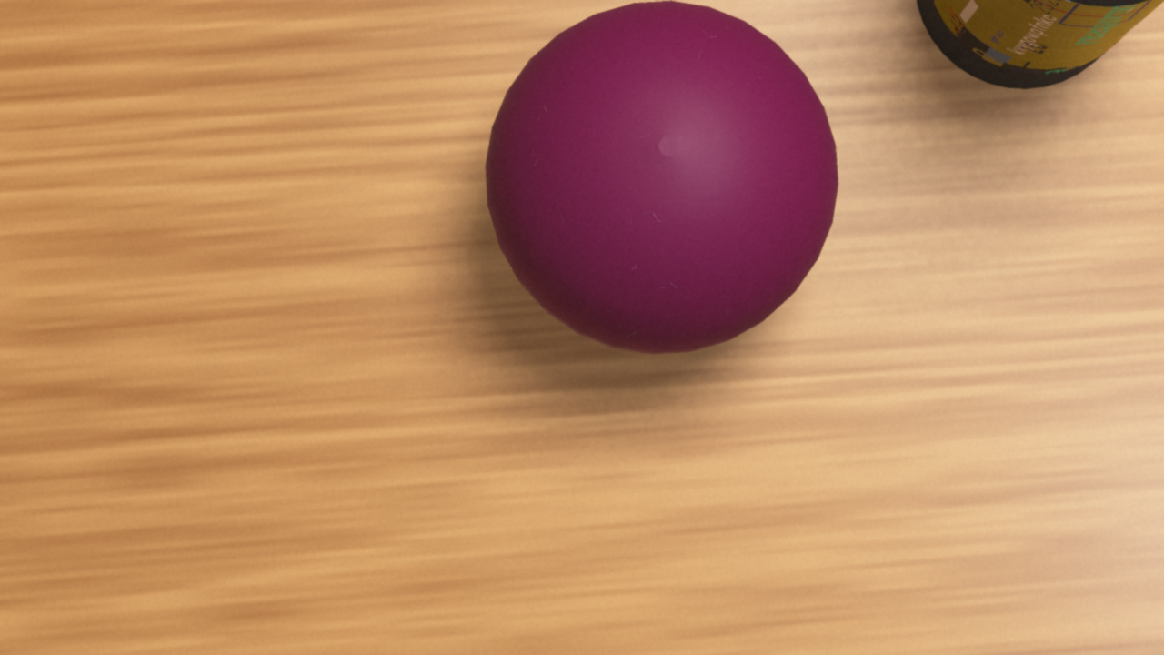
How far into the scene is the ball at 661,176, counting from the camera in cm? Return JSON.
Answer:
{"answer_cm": 35.2}
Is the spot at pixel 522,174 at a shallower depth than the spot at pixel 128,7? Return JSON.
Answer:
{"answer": true}
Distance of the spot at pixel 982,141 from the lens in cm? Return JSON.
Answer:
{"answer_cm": 42.0}
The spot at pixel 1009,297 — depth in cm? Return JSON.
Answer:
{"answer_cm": 41.7}
